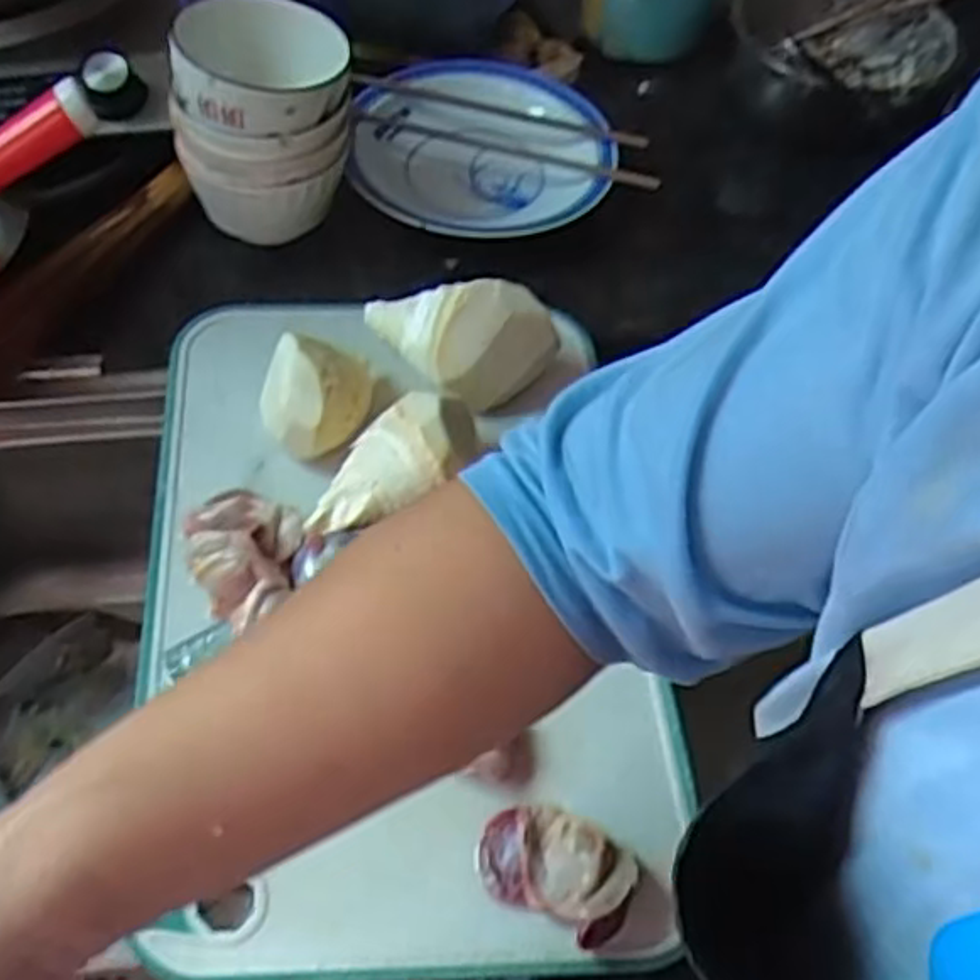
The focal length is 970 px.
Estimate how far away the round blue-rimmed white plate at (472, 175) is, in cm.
71.6
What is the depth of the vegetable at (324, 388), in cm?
56.2
